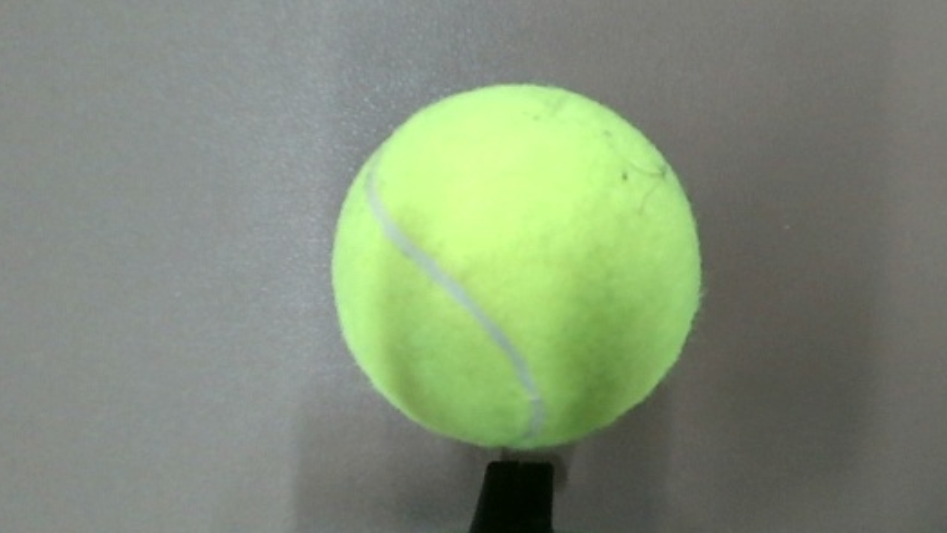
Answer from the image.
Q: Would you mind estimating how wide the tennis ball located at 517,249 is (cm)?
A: 6.2 centimetres
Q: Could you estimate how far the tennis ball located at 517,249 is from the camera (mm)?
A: 105 millimetres
